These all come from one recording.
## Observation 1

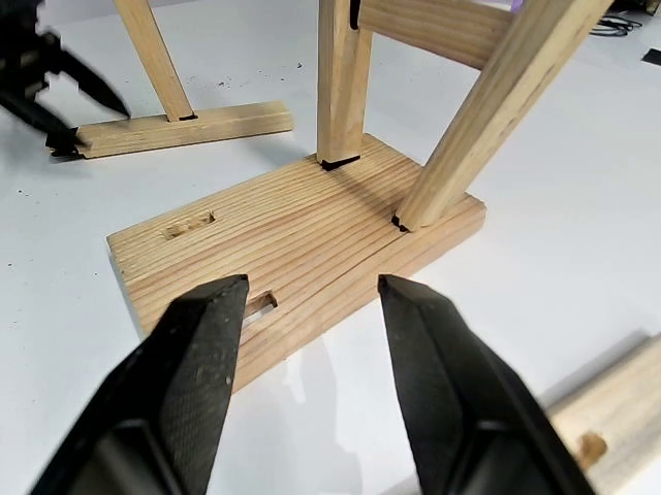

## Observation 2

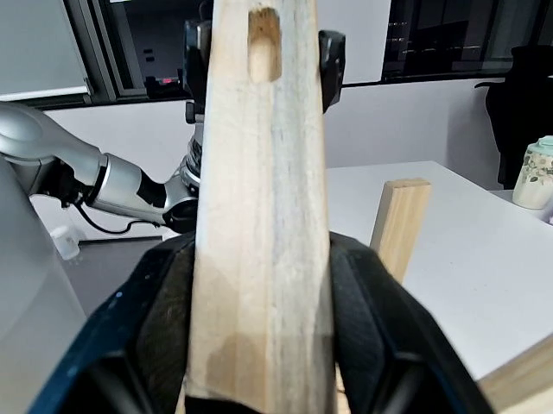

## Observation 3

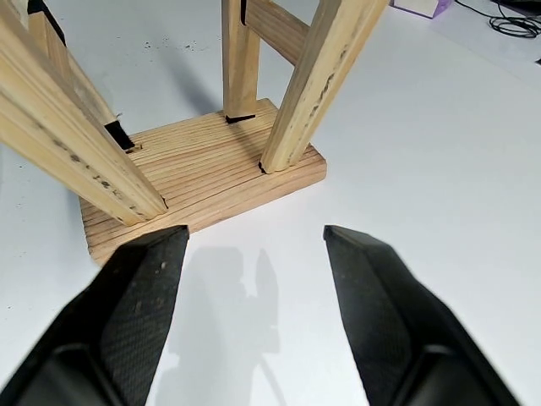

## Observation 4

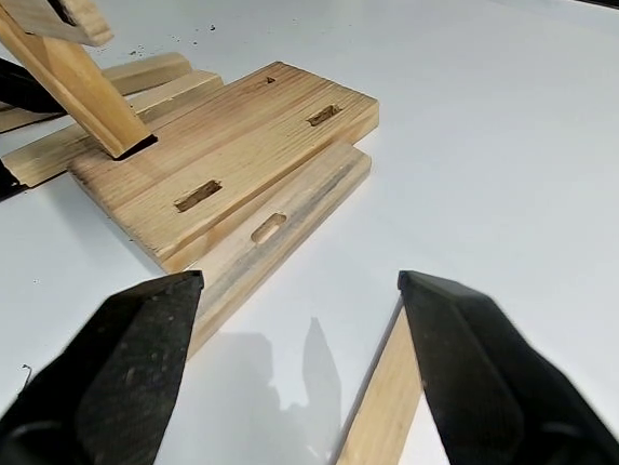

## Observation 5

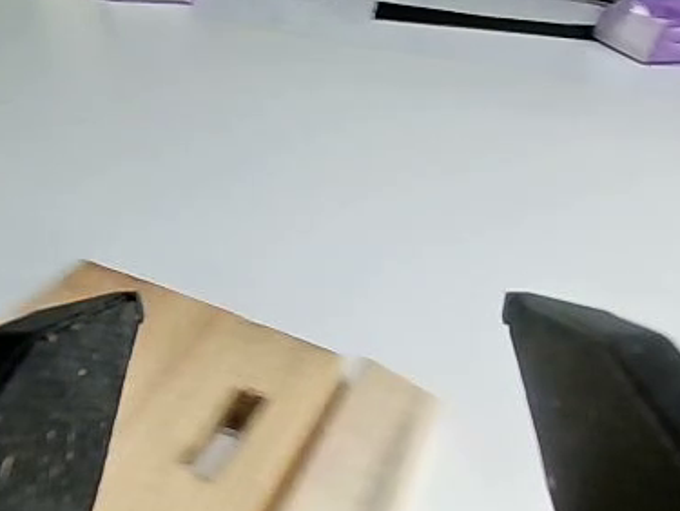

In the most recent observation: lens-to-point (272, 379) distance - 19 cm
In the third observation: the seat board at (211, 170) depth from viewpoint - 24 cm
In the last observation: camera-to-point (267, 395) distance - 18 cm
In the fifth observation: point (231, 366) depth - 19 cm
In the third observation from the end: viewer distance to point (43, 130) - 11 cm
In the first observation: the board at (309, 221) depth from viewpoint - 20 cm
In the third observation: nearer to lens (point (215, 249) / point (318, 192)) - point (215, 249)
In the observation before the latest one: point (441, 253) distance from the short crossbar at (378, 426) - 11 cm
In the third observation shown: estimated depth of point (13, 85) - 9 cm
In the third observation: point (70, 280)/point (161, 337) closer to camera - point (161, 337)
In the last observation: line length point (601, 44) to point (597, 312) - 60 cm
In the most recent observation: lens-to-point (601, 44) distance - 58 cm
